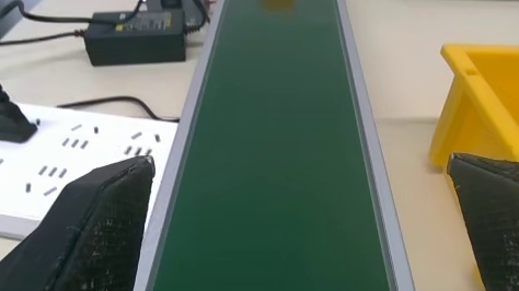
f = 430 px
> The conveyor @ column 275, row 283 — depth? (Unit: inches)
5.7 in
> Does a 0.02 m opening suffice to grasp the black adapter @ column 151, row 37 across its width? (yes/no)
no
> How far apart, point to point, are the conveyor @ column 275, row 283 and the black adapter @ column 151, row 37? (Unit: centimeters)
29.5 cm
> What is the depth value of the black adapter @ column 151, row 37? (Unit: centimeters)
38.6 cm
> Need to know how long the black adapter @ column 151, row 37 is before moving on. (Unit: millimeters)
87 mm
